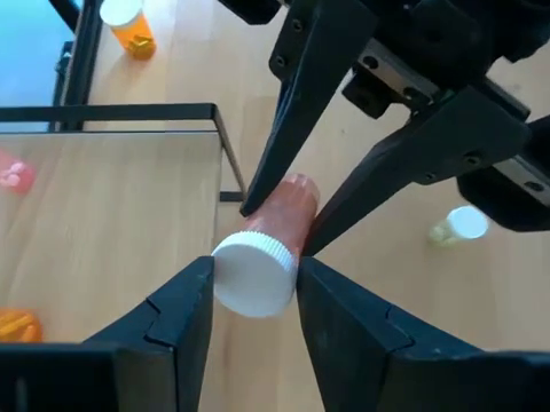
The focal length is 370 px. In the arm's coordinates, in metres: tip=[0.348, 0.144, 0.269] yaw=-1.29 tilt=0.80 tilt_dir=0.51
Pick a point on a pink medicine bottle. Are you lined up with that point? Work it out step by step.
Pink medicine bottle: pixel (262, 247)
Going straight down, the gripper lands at: (259, 276)
Error right in the image ≈ 0.001 m
Error up in the image ≈ 0.008 m
Image right, in the arm's axes = (cos(yaw), sin(yaw)) = (cos(-1.29), sin(-1.29)) = (0.277, -0.961)
Image up, in the arm's axes = (-sin(yaw), cos(yaw)) = (0.961, 0.277)
Move = error right × image right + error up × image up = 0.001 × (0.277, -0.961) + 0.008 × (0.961, 0.277) = (0.008, 0.001) m
Goal = tip + move = (0.348, 0.144) + (0.008, 0.001) = (0.356, 0.145) m
Length of the move = √(0.008² + 0.001²) = 0.008 m
Lined up (within 0.02 m)? 0.008 < 0.02, so yes
